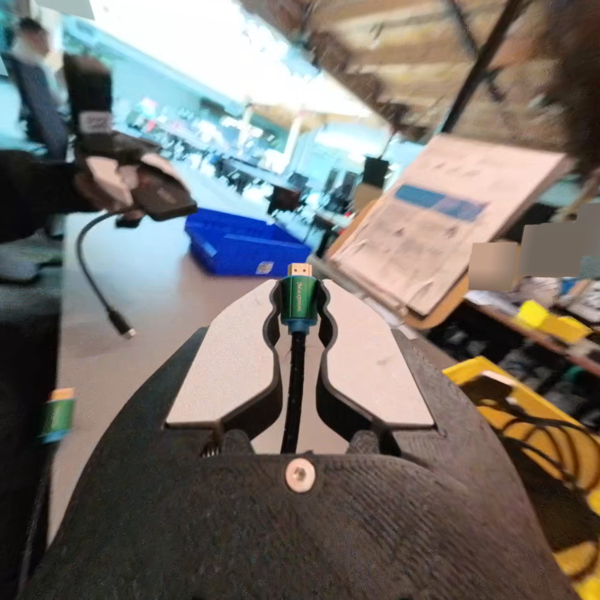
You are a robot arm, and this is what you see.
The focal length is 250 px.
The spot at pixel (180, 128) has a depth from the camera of 4.80 m.
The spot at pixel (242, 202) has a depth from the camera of 1.33 m.
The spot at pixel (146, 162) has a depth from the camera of 0.34 m.
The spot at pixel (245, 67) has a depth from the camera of 4.95 m.
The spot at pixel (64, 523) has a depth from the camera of 0.05 m.
